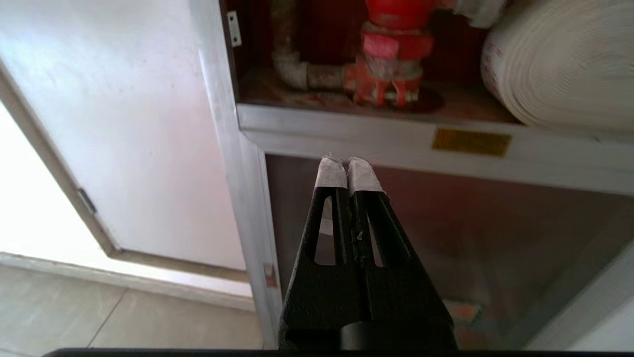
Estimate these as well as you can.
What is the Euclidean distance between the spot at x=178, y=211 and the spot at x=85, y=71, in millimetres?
around 435 millimetres
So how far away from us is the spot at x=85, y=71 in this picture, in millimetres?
around 707 millimetres
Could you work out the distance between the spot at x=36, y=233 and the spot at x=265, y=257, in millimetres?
around 1034 millimetres
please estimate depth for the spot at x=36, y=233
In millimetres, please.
around 1156 millimetres
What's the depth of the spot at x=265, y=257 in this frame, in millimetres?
around 651 millimetres
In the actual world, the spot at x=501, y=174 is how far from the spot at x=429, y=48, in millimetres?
around 191 millimetres
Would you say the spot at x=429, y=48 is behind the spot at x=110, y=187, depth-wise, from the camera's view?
nope
